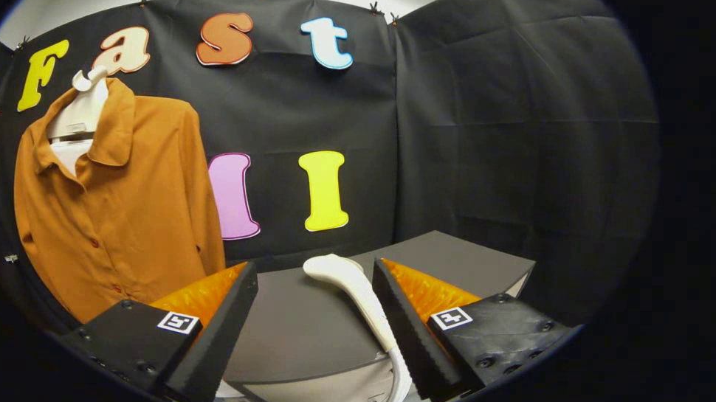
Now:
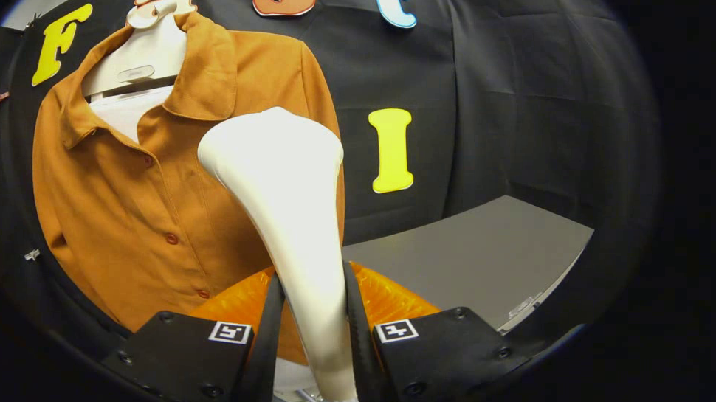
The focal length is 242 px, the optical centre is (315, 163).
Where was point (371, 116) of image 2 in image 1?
[302, 159]
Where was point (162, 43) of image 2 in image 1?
[94, 105]
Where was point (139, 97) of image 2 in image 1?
[78, 144]
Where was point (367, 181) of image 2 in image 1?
[299, 221]
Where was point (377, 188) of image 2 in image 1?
[310, 227]
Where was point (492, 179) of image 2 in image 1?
[437, 214]
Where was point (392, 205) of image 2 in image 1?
[328, 242]
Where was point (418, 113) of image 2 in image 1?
[353, 154]
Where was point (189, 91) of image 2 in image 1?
[101, 145]
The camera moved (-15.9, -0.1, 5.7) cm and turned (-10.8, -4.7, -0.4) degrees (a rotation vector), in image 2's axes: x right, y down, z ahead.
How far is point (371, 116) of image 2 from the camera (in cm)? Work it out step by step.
Match in image 1: (302, 159)
Lens distortion: too large to triangulate
Depth ≈ 74.7 cm
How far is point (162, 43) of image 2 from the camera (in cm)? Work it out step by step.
Match in image 1: (94, 105)
Lens distortion: too large to triangulate
Depth ≈ 20.1 cm
